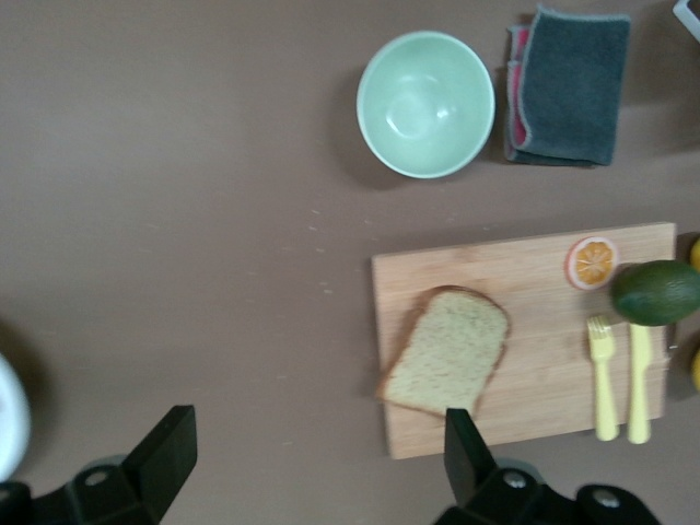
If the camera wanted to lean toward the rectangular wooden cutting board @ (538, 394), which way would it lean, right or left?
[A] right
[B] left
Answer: A
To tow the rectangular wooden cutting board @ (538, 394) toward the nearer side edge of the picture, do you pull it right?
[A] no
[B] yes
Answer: B
